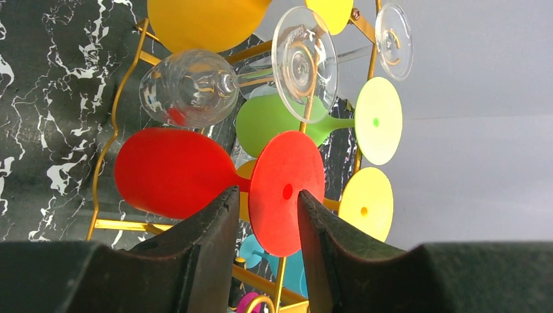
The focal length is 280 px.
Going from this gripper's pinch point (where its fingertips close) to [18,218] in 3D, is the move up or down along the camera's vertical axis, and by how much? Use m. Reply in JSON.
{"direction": "down", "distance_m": 0.053}

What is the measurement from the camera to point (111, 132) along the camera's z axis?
1.317 ft

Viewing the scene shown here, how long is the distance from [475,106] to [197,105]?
819mm

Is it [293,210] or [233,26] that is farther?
[233,26]

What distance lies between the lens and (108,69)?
1.291 ft

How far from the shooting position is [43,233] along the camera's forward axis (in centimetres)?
34.9

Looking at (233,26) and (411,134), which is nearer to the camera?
(233,26)

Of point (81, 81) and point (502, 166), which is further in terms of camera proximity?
point (502, 166)

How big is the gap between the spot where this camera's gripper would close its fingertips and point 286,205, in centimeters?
2.4

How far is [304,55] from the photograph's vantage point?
0.570 ft

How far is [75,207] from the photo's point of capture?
0.373 metres

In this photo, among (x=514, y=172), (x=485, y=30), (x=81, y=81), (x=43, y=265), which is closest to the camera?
(x=43, y=265)

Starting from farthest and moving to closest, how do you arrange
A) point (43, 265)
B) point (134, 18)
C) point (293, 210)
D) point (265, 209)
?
point (134, 18) → point (293, 210) → point (265, 209) → point (43, 265)

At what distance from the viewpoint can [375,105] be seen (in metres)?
0.242

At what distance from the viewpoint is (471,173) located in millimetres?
791

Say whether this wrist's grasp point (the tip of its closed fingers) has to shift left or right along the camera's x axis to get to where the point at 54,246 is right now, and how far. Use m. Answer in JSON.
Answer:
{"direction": "left", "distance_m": 0.024}

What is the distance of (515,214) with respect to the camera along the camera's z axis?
70.6 centimetres

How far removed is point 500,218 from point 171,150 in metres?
0.859

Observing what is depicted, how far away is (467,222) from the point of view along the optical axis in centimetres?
77.2

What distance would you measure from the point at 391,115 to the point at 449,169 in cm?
71.5

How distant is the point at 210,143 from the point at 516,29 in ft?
1.834

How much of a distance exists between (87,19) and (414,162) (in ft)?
2.968

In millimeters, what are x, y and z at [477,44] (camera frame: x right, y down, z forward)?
(386, -216, 522)

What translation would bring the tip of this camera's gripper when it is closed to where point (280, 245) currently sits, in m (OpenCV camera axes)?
(0.007, 0.032, 0.012)

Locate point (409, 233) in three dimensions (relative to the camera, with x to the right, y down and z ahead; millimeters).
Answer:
(425, 228, 865)

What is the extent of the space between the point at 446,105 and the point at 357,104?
72.9cm

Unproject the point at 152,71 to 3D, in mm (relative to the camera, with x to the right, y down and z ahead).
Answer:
(-104, -77, 245)
